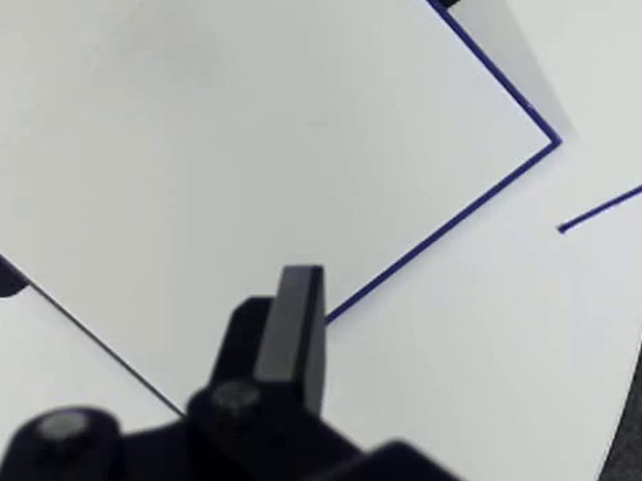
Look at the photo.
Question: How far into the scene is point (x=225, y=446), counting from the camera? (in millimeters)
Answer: 110 mm

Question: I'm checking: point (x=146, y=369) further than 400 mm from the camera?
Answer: Yes

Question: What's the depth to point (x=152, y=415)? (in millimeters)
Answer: 562 mm

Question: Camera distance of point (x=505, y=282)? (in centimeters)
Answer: 47.4 cm

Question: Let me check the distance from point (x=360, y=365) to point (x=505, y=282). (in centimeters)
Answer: 9.4 cm

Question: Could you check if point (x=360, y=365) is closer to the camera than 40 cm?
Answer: No

